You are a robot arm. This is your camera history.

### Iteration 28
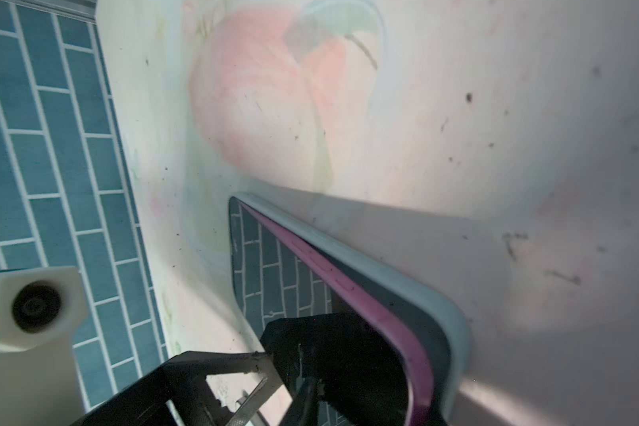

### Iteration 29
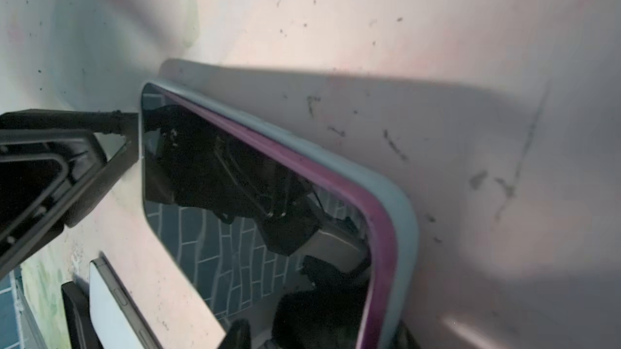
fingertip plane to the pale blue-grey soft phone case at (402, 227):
0.5 centimetres
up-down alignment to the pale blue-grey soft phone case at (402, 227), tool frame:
3.2 centimetres up
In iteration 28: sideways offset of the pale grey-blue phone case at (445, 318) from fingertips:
2.8 centimetres right
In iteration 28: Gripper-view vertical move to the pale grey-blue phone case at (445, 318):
up

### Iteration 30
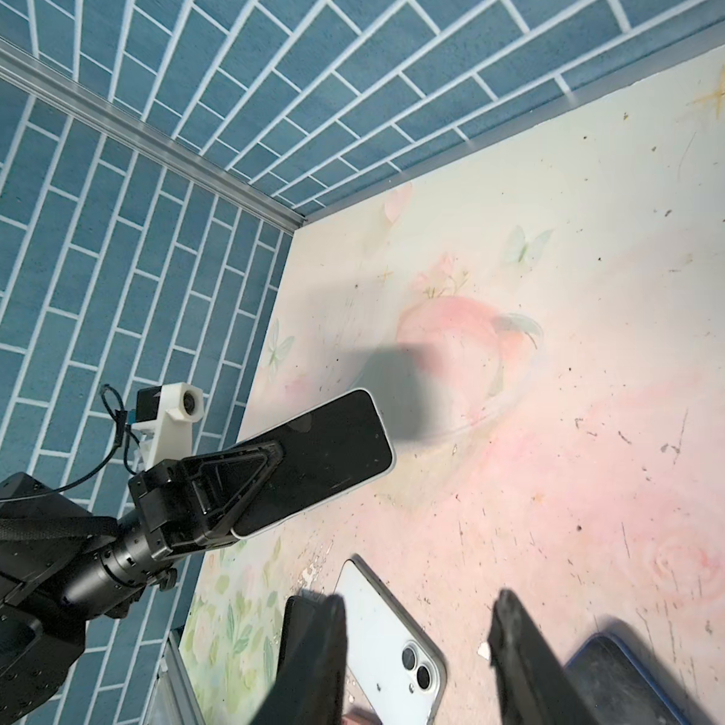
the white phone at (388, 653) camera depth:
33.7 centimetres
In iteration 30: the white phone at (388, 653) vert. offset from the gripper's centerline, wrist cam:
25.3 centimetres down
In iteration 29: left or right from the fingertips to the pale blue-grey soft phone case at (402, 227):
right
